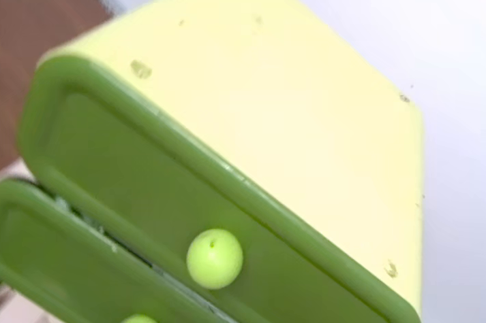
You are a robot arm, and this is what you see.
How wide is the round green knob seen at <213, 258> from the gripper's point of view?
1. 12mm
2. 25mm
2. 25mm
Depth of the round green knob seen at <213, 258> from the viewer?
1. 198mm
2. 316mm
1. 198mm
